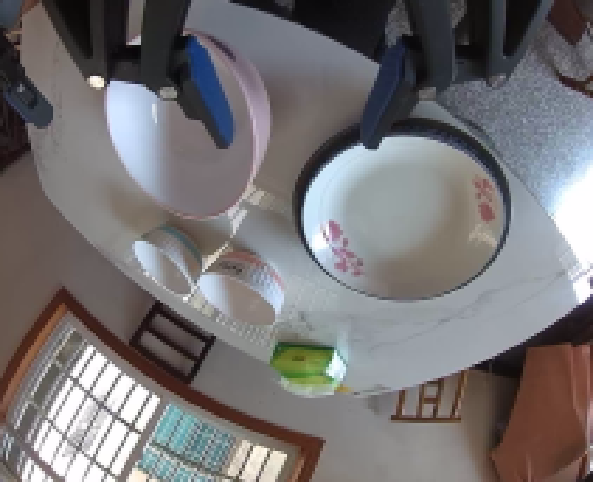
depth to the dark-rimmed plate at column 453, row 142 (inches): 5.2
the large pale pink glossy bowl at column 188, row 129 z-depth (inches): 7.7
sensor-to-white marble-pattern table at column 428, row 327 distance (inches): 13.3
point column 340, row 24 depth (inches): 8.5
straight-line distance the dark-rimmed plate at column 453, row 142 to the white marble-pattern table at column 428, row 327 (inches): 11.8
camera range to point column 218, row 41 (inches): 4.1
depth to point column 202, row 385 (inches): 38.8
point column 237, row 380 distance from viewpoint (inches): 41.6
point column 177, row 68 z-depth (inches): 2.4
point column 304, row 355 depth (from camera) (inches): 18.6
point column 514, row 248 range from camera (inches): 8.1
